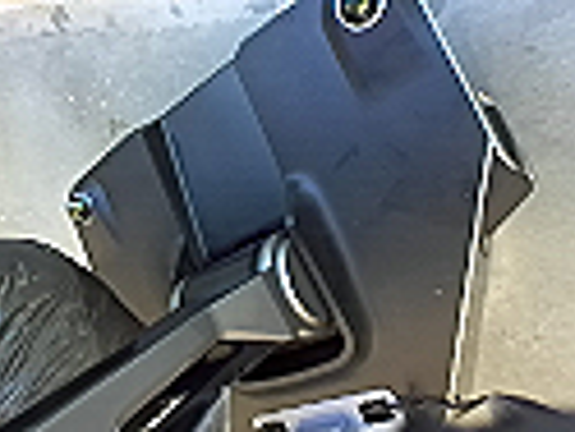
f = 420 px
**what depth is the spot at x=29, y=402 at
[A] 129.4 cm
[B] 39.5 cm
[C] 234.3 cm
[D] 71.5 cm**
[B]

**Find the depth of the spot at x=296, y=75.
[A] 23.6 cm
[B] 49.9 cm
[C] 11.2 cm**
[B]

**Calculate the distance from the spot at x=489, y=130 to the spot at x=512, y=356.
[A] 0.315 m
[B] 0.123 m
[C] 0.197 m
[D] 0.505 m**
[D]

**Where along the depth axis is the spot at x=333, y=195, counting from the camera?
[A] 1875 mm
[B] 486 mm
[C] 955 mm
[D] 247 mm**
[B]

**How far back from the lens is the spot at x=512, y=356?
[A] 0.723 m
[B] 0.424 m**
[A]

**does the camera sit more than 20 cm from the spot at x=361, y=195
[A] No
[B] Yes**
[B]

